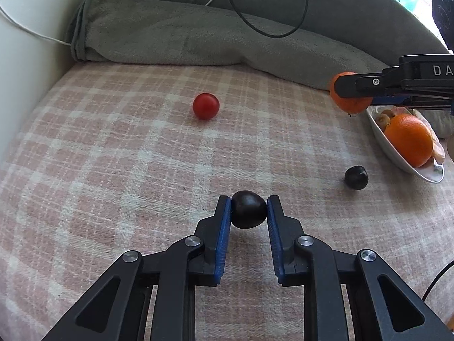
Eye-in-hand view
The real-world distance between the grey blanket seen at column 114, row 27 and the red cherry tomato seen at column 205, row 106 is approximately 18.1 cm.
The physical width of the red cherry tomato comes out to 2.5 cm.
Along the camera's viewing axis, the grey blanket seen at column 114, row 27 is 19.2 cm out.
